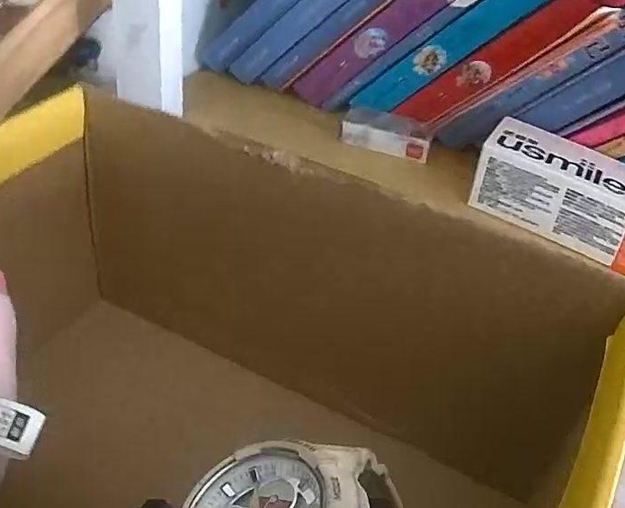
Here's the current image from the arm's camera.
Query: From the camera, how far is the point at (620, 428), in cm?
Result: Approximately 14.5 centimetres.
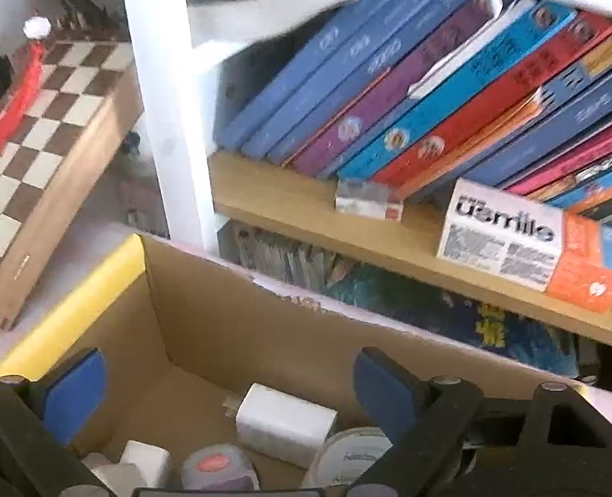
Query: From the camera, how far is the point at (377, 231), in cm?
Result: Approximately 37.4 centimetres.
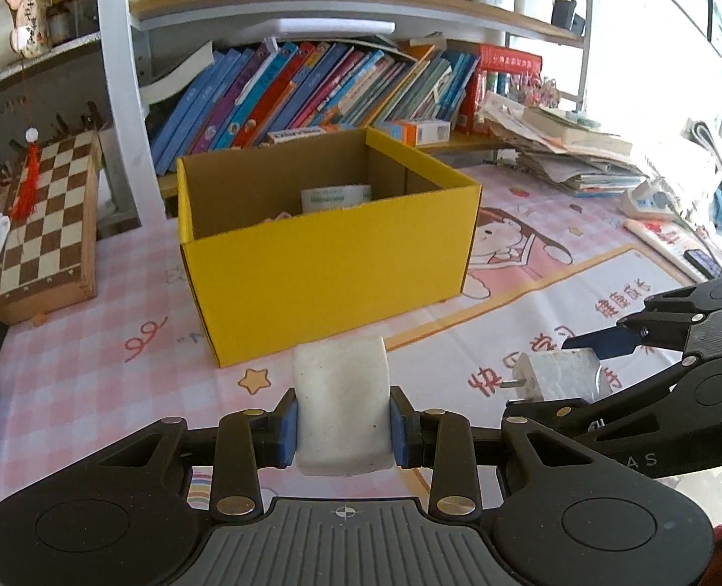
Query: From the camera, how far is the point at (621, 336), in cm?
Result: Approximately 18.2 centimetres.
